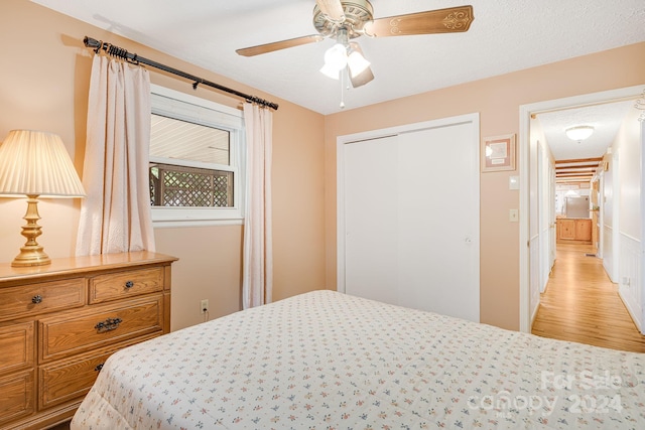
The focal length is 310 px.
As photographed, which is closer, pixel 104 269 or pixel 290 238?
pixel 104 269

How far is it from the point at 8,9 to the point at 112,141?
2.64 feet

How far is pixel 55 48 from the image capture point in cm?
184

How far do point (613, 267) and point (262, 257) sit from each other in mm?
5433

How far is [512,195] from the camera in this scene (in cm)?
263

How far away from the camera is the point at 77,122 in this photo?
192 centimetres

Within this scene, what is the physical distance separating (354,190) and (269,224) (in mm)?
1180

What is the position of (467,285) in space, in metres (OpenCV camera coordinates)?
(1.33, 0.65, 2.86)

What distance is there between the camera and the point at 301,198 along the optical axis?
3514 mm

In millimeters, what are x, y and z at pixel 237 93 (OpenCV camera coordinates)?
(-744, -1065, 2719)

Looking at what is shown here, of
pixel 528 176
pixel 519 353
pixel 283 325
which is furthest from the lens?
pixel 528 176

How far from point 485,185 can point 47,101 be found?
3.21 meters

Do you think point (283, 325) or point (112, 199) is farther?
point (112, 199)

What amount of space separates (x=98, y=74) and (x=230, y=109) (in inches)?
39.7

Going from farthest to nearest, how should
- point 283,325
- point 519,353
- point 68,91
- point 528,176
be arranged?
point 528,176 > point 68,91 > point 283,325 > point 519,353

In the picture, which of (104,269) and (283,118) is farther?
(283,118)

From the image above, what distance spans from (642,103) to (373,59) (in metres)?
2.07

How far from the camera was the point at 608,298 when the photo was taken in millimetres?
4043

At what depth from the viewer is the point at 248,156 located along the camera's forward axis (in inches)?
110

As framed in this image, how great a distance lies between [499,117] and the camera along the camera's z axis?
2689mm

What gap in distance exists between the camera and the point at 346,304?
1816mm

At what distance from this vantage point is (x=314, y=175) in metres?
3.69

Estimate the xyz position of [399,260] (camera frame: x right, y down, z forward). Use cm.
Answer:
(82, 48, 329)
